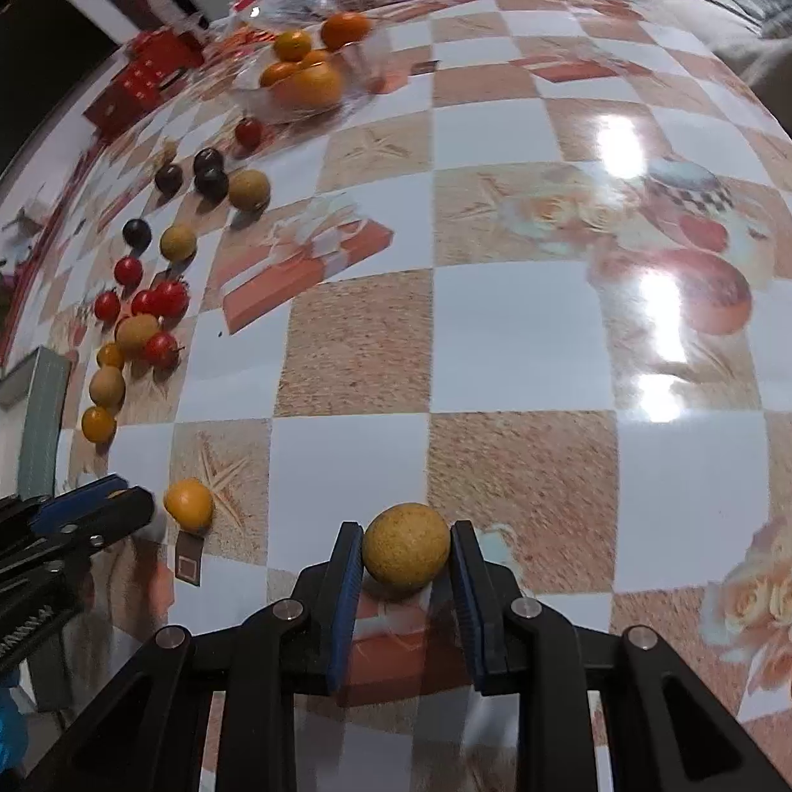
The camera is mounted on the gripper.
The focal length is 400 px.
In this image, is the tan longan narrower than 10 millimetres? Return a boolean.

False

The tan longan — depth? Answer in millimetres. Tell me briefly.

105 millimetres or so.

